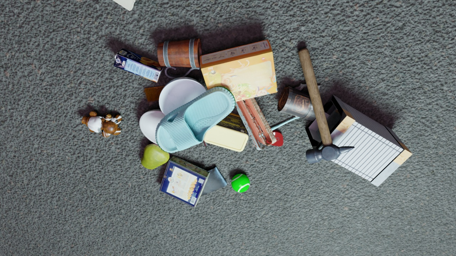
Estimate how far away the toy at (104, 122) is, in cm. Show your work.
Edge pixels: (82, 123), (120, 128)
Actual span ≈ 12.5 cm
Span in the image = √((120 - 82)² + (128 - 123)²) = 38 px
Focal length ≈ 330 px
Distance from the camera = focal length · actual span / span in the image = 330 · 12.5 / 38 = 108.6 cm
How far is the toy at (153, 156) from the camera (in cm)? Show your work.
Edge pixels: (141, 158), (169, 158)
Actual span ≈ 9.5 cm
Span in the image = 169 - 141 = 28 px
Distance from the camera = focal length · actual span / span in the image = 330 · 9.5 / 28 = 112.0 cm
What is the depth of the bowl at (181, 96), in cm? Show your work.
Edge pixels: (160, 108), (202, 84)
Actual span ≈ 14.3 cm
Span in the image = √((202 - 160)² + (108 - 84)²) = 48 px
Distance from the camera = focal length · actual span / span in the image = 330 · 14.3 / 48 = 98.3 cm
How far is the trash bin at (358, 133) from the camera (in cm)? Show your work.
Edge pixels: (314, 120), (396, 169)
Actual span ≈ 29.5 cm
Span in the image = √((396 - 314)² + (169 - 120)²) = 96 px
Distance from the camera = focal length · actual span / span in the image = 330 · 29.5 / 96 = 101.4 cm
